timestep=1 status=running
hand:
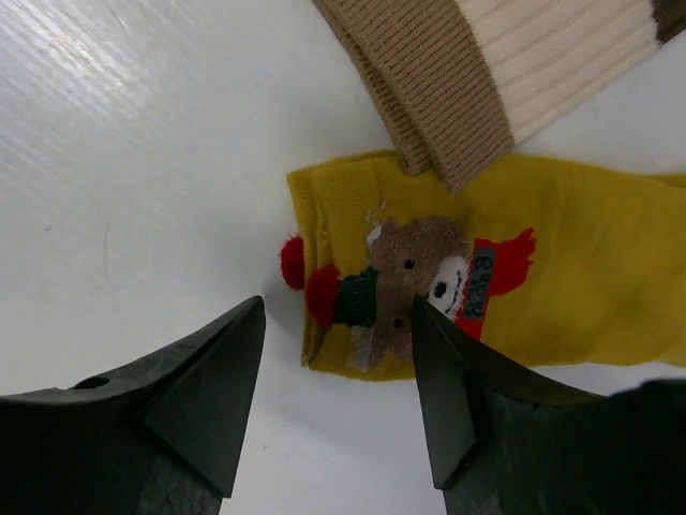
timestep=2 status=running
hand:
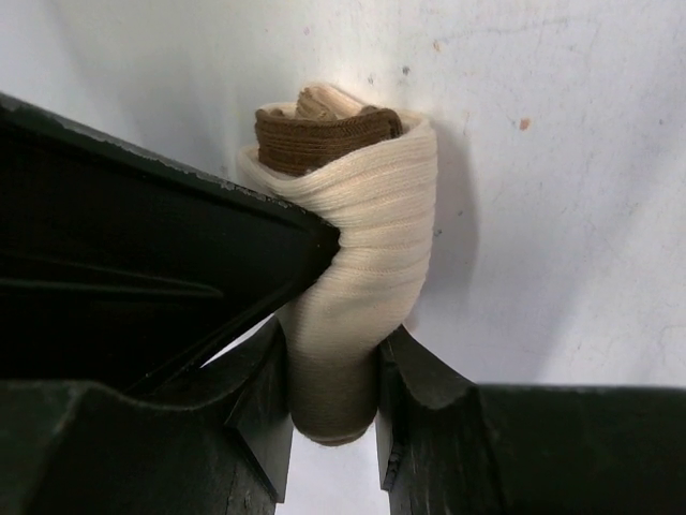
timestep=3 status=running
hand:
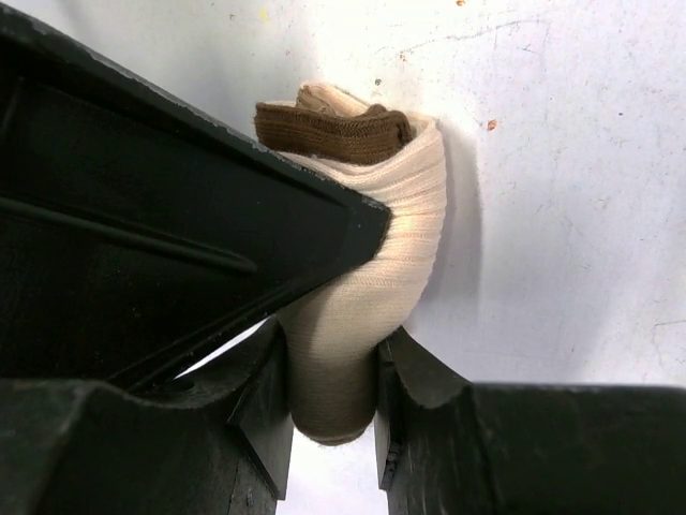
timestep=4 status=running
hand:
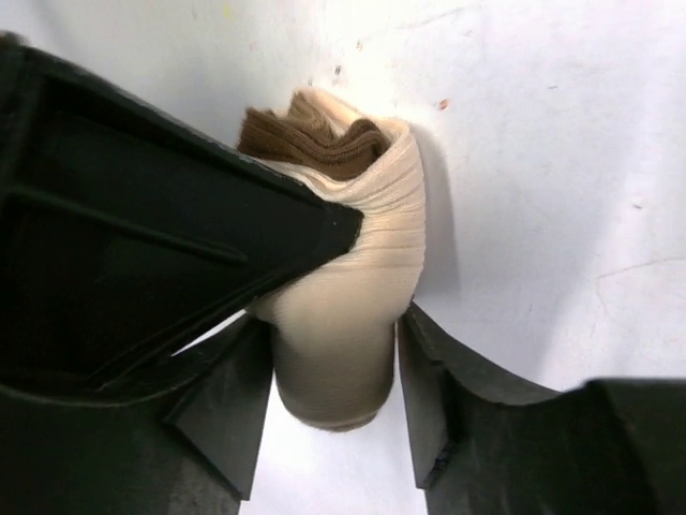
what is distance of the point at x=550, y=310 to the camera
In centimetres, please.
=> 13.3 centimetres
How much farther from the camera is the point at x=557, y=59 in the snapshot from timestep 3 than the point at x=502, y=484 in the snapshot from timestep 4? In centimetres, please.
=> 3.5 centimetres
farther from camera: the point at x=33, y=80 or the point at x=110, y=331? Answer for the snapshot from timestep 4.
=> The point at x=110, y=331
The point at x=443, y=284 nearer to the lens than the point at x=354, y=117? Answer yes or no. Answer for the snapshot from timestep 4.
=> No
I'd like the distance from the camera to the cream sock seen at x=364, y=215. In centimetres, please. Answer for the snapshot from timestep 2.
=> 9.7 centimetres
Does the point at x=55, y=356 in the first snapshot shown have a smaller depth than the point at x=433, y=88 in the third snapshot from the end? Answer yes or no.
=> No
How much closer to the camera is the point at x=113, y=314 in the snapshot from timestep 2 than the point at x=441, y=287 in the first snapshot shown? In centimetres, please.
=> 6.9 centimetres
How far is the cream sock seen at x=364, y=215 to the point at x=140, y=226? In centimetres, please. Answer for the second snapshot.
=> 4.7 centimetres
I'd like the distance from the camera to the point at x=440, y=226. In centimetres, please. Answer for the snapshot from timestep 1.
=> 13.4 centimetres
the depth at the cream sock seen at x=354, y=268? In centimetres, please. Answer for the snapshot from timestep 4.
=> 10.3 centimetres
